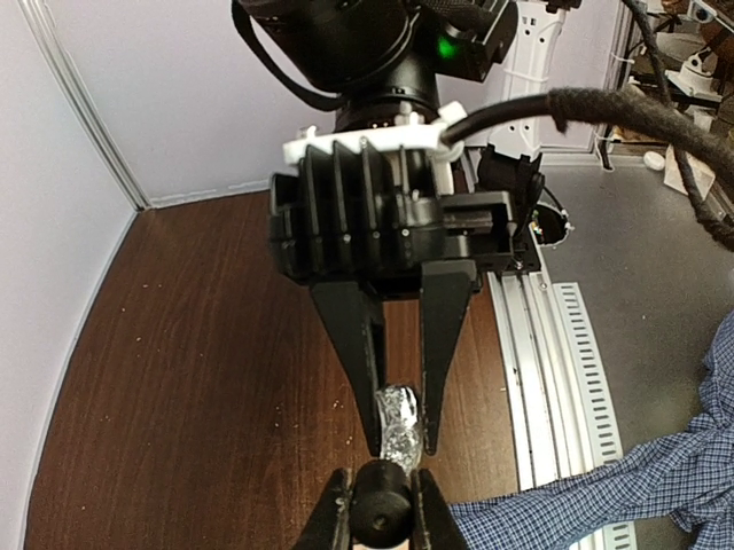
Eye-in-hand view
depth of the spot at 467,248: 14 cm.
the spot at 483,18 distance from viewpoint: 16 cm.
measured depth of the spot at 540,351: 45 cm.
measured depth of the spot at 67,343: 56 cm.
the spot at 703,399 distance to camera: 34 cm.
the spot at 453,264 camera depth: 13 cm.
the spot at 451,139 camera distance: 8 cm.
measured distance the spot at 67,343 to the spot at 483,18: 78 cm.
